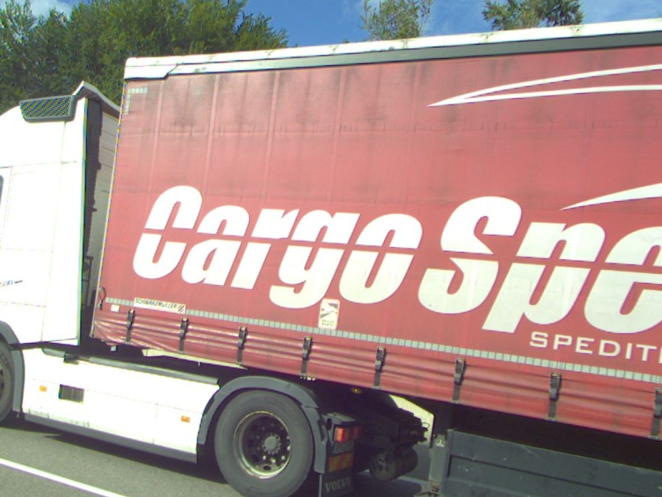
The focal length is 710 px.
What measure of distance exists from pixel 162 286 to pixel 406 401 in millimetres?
2814

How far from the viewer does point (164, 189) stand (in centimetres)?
820

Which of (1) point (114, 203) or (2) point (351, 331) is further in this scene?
(1) point (114, 203)

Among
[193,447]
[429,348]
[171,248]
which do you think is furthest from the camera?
[171,248]

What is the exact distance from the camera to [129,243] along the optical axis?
23.6 feet

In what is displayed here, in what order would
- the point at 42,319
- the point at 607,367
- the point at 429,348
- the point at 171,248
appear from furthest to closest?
the point at 42,319 > the point at 171,248 > the point at 429,348 > the point at 607,367

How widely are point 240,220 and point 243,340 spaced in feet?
3.60

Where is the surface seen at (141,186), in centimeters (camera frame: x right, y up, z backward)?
(-196, 63, -720)

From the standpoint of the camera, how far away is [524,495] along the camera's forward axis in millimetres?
5751

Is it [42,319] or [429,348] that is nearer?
[429,348]

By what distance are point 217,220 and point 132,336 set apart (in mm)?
1478

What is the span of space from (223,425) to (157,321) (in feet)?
4.01

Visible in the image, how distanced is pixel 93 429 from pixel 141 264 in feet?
5.71

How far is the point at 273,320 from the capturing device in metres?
6.39

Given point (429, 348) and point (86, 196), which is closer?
point (429, 348)

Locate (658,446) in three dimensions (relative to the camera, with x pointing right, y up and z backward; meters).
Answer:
(2.35, -1.41, -5.57)

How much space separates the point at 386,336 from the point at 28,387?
160 inches

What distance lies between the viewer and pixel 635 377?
535 cm

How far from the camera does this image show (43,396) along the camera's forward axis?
23.8ft

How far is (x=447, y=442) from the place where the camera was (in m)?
6.16

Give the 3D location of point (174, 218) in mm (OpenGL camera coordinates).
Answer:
(-1554, 307, -6968)

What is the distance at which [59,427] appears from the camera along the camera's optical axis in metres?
7.21

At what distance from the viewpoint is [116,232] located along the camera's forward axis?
24.0 feet
